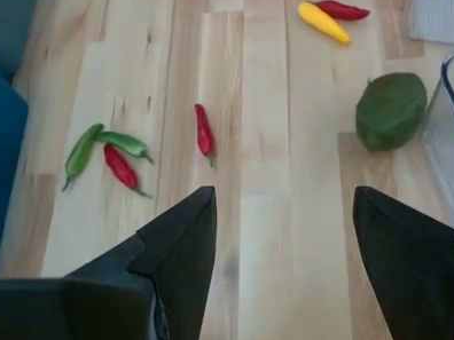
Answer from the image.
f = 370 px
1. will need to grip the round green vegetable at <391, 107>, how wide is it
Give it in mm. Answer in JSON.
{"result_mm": 53}
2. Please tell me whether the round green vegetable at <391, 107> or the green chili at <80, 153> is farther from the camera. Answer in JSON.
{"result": "green chili"}
